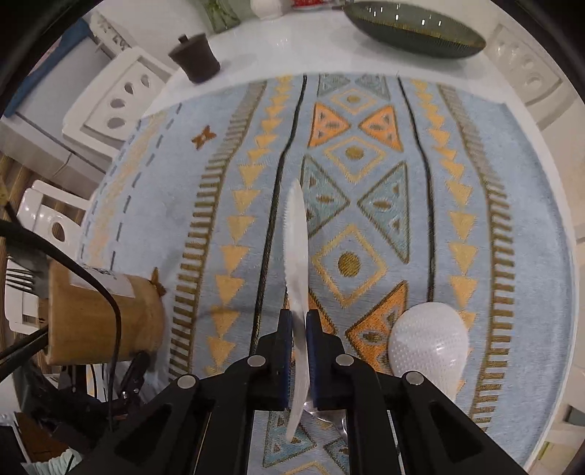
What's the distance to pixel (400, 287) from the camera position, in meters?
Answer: 0.149 m
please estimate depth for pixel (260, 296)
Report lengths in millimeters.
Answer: 172 mm
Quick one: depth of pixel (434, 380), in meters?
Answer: 0.124 m
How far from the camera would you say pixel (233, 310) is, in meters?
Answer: 0.175 m
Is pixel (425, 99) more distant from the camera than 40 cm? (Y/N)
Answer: N
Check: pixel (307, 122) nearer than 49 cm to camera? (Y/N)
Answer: Y
